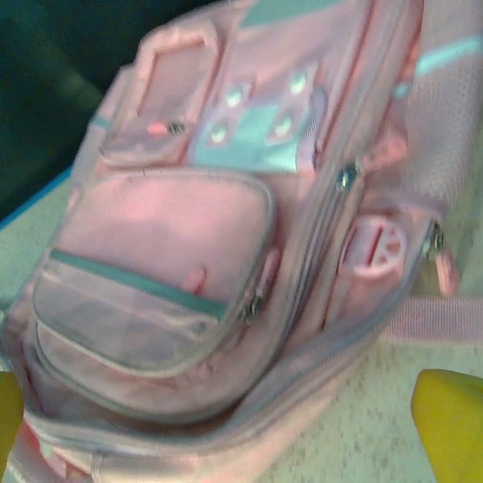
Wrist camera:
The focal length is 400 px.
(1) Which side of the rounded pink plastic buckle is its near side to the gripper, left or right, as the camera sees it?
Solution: left
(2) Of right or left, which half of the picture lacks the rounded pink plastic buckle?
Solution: left
